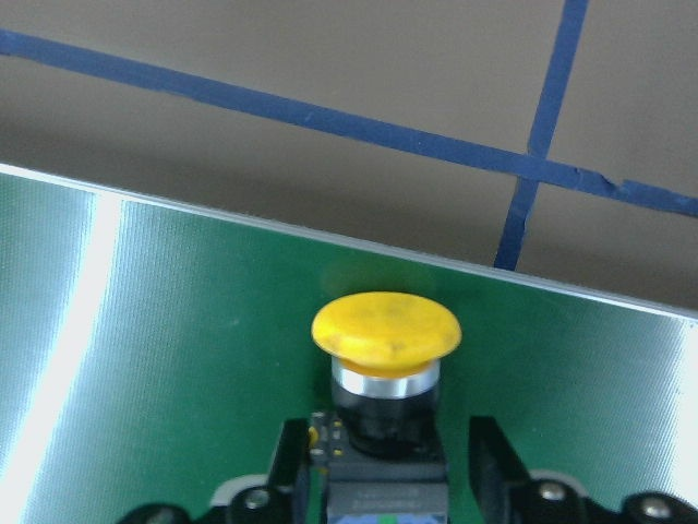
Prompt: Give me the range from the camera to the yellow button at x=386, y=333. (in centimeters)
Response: 14.3

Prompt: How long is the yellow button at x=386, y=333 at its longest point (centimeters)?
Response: 4.4

